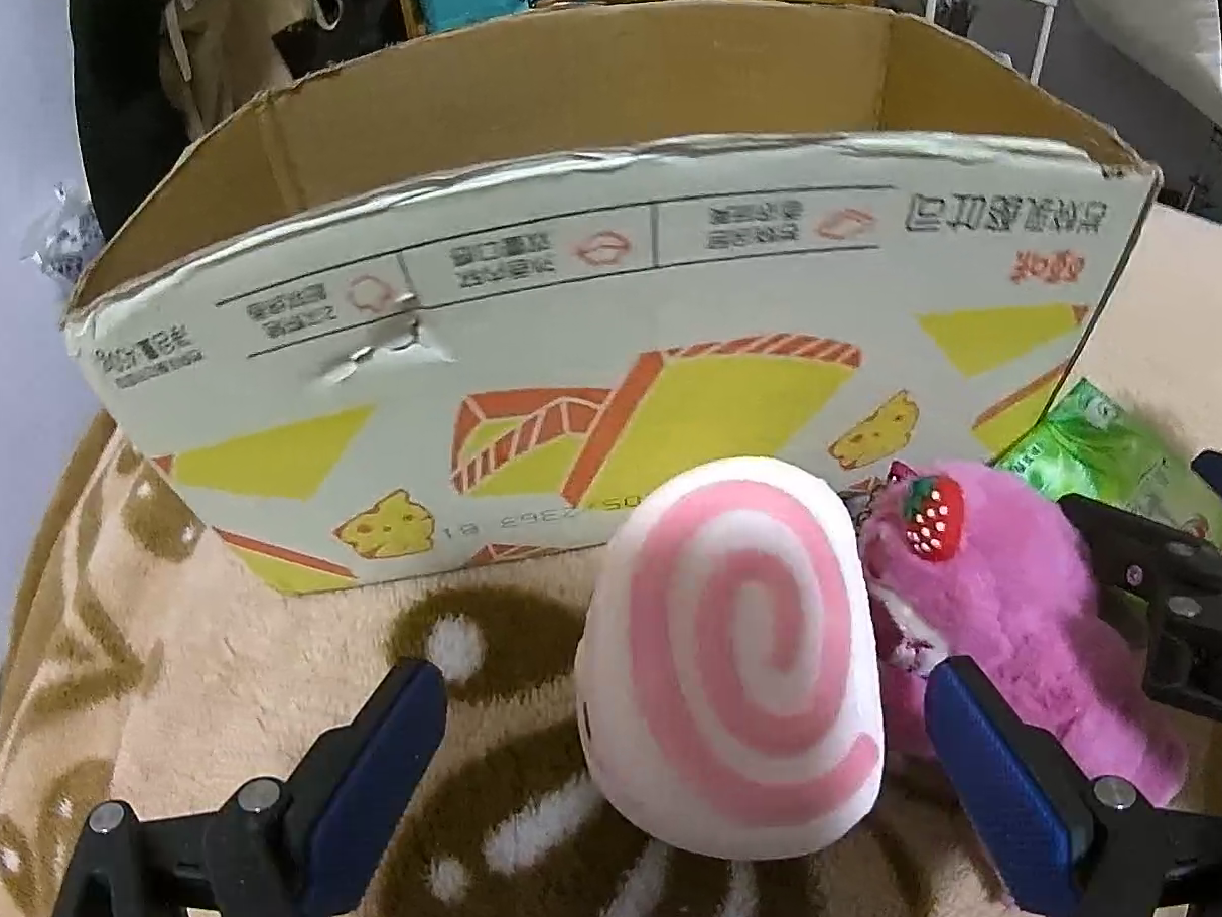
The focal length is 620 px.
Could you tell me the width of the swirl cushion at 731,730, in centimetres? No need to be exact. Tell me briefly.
Width-wise, the swirl cushion at 731,730 comes in at 6 cm.

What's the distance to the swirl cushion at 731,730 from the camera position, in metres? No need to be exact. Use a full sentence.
The swirl cushion at 731,730 lies at roughly 0.10 m from the camera.

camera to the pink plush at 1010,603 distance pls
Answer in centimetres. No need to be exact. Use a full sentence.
The range from the camera to the pink plush at 1010,603 is 11 cm.

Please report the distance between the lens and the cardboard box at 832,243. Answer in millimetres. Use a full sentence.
The camera is separated from the cardboard box at 832,243 by 102 mm.

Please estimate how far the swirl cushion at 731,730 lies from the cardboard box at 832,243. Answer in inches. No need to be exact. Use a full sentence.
The swirl cushion at 731,730 and the cardboard box at 832,243 sit about 3 in from each other.

